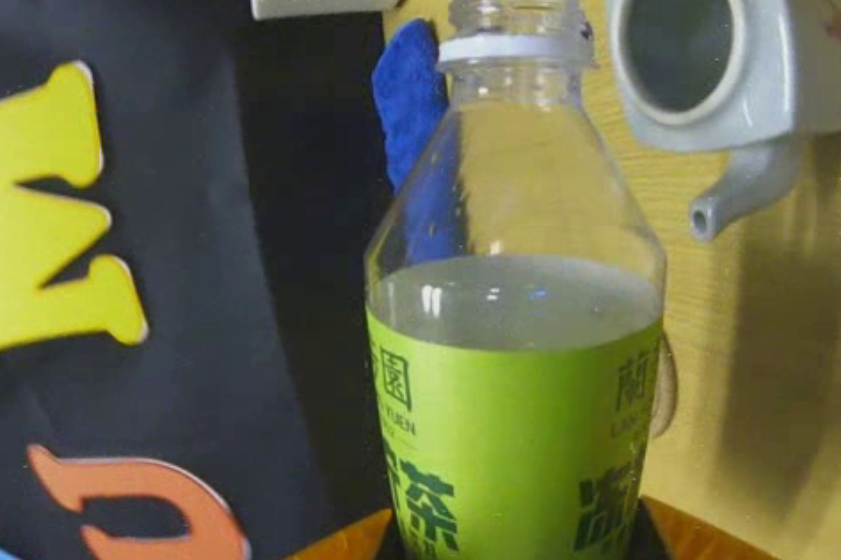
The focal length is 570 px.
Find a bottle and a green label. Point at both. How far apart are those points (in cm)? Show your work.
Bottle: pixel (516, 253), depth ~ 9.1 cm
Green label: pixel (509, 425), depth ~ 9.2 cm
Gap in the image plane ~ 3.2 cm
Depth gap = 9.2 - 9.1 = 0.1 cm
Straight-line distance = sqrt(gap in the image plane**2 + depth gap**2) = sqrt(3.2**2 + 0.1**2) = 3.2 cm
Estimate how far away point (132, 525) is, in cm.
57.8
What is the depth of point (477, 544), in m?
0.101
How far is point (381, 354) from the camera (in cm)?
10.0
